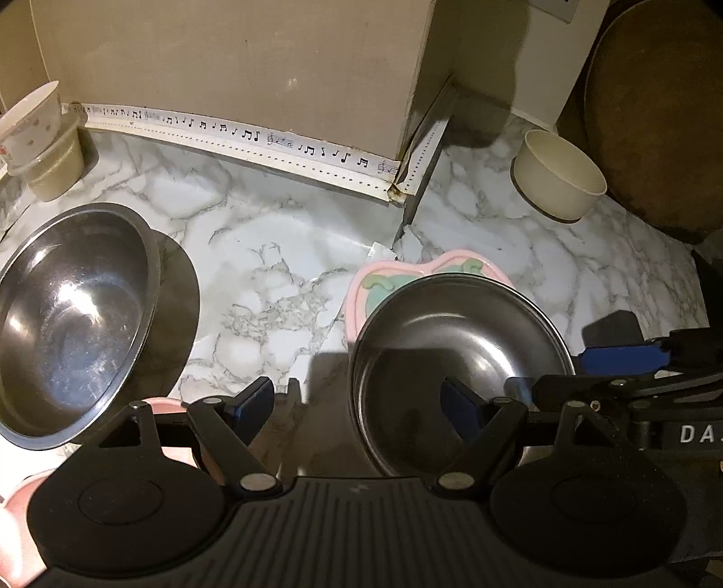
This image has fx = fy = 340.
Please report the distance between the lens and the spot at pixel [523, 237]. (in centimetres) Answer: 30.9cm
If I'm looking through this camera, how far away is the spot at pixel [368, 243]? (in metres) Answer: 0.274m
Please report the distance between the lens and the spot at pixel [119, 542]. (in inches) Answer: 1.3in
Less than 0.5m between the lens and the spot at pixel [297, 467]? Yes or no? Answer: yes
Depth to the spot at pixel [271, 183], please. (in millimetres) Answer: 262mm
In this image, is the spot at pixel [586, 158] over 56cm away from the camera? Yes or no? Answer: no
